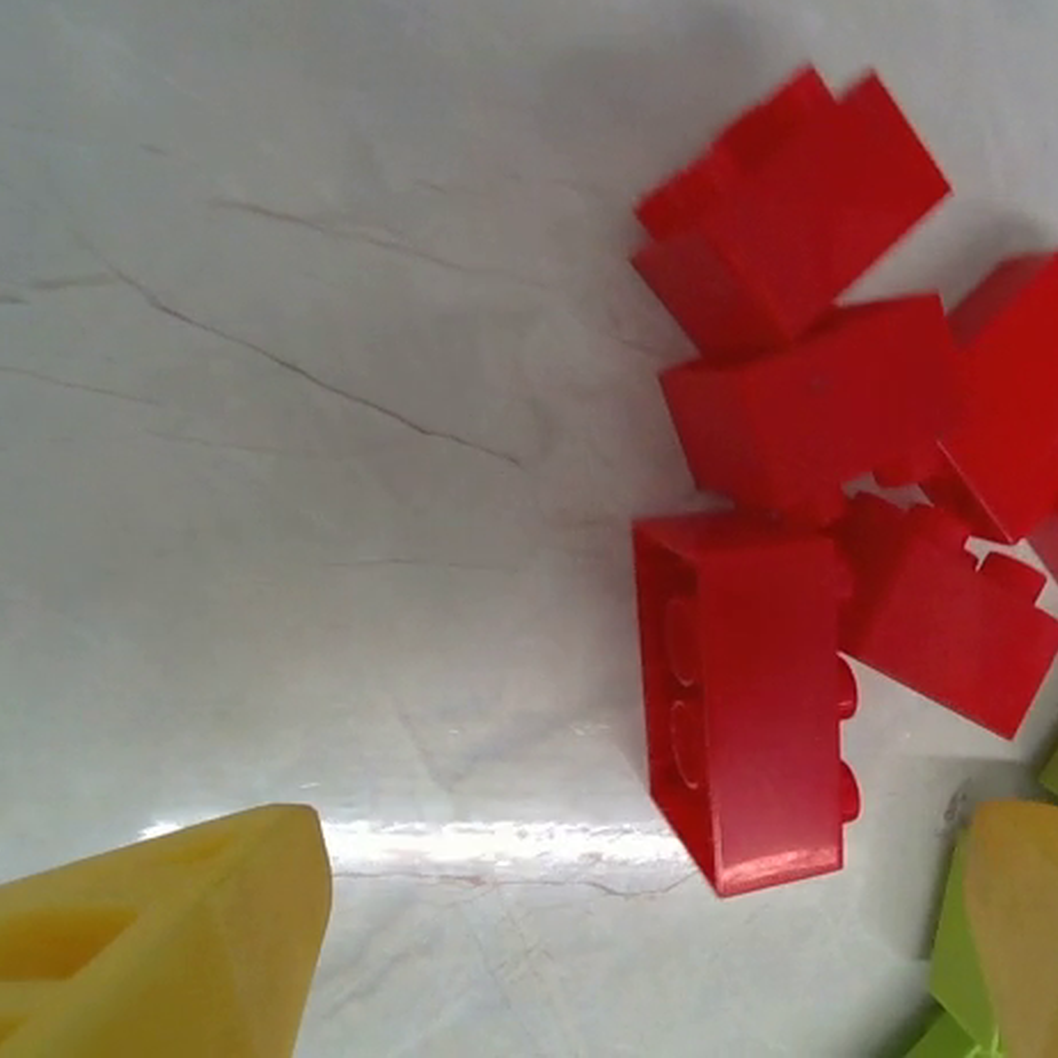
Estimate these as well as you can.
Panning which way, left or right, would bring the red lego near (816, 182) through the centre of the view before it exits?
right

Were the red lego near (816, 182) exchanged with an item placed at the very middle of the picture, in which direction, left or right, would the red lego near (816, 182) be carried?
left

